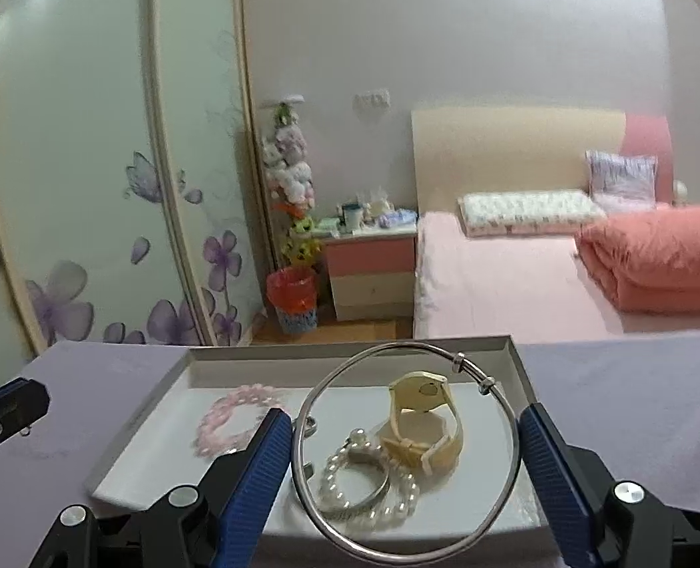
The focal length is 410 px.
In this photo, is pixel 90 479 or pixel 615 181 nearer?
pixel 90 479

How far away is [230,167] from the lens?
77.73 inches

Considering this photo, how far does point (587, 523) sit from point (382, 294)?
1.990 m

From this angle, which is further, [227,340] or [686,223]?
[227,340]

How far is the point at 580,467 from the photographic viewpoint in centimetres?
7.3

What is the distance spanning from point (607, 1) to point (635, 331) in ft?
6.397

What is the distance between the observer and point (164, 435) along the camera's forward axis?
33.1 centimetres

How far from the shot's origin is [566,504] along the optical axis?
6.8cm

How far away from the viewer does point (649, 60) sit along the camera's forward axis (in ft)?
5.251

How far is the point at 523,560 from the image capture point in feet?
0.580

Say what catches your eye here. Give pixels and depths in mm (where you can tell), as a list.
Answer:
- cream wristwatch (423, 425): 295 mm
- pearl bracelet (370, 488)
- open tray (140, 440): 310 mm
- pink bead bracelet (231, 418)
- large silver bangle (407, 550)

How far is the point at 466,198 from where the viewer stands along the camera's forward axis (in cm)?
196.8

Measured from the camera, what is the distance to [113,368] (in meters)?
0.466

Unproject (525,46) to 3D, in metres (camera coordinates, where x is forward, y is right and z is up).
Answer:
(1.766, 0.871, 1.279)

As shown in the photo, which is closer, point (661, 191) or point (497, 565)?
point (497, 565)

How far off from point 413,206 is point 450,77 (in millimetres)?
739

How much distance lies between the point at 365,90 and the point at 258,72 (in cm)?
63.2

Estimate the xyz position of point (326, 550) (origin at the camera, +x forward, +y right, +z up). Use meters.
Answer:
(0.192, -0.018, -0.145)
